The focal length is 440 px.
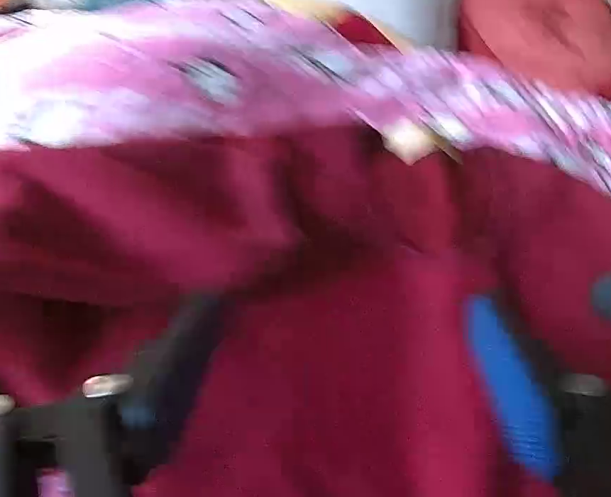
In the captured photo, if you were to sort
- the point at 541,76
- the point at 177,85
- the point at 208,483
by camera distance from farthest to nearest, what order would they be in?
the point at 541,76, the point at 177,85, the point at 208,483

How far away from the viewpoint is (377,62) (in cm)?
40.1

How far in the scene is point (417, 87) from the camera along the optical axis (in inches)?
15.35

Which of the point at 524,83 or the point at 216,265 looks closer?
the point at 216,265

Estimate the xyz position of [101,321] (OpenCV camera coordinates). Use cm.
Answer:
(-9.4, 3.6, 18.3)

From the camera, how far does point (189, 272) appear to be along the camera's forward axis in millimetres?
193

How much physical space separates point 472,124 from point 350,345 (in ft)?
0.750

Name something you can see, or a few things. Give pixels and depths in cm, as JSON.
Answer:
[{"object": "dark red garment", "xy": [350, 272], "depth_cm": 22.2}, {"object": "pink penguin-print blanket", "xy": [137, 86], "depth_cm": 27.2}, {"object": "red heart cushion", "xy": [541, 30], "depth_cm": 61.8}, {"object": "tan neck label", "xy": [414, 140], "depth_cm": 26.9}]

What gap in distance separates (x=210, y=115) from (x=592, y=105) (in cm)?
43.8

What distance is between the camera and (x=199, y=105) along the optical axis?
0.935 ft

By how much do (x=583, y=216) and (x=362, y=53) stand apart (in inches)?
10.74

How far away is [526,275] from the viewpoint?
229mm

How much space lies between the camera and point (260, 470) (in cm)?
17.1

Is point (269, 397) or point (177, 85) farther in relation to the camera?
point (177, 85)

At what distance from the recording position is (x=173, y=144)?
8.88 inches

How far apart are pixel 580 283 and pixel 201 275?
0.212m

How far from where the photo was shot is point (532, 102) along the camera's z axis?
0.405 metres

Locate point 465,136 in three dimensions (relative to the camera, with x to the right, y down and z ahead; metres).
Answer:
(0.128, -0.088, 0.323)
